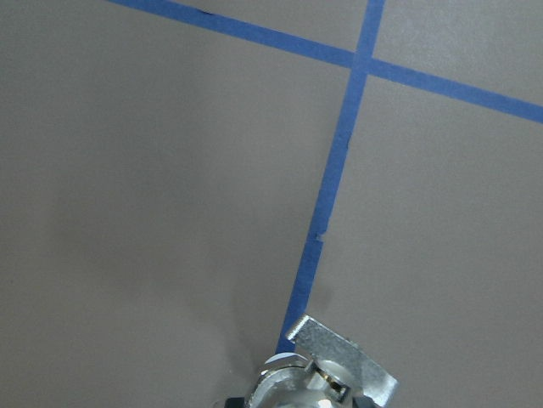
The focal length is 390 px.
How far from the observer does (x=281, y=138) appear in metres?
0.223

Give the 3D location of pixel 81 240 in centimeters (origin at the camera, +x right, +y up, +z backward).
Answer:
(-10.4, -1.9, -21.5)

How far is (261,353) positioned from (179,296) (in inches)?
2.16

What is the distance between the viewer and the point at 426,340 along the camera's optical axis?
219 mm

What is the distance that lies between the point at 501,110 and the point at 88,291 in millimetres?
256

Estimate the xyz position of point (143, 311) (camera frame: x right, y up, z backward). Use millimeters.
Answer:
(-70, -58, -215)

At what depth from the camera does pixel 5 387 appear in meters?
0.209

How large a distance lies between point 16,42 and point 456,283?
0.283 meters

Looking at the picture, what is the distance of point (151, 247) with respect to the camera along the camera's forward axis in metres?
0.217

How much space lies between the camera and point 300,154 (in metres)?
0.223

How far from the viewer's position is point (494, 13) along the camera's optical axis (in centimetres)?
23.3

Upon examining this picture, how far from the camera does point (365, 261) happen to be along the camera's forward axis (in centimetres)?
22.1

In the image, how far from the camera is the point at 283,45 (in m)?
0.226

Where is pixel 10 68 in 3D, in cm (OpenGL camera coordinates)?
(-14.6, 7.7, -22.0)

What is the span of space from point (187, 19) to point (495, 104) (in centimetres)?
18.5

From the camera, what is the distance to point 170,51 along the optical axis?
0.224 m

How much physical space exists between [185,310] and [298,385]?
0.081 m

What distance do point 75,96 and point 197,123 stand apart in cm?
7.0
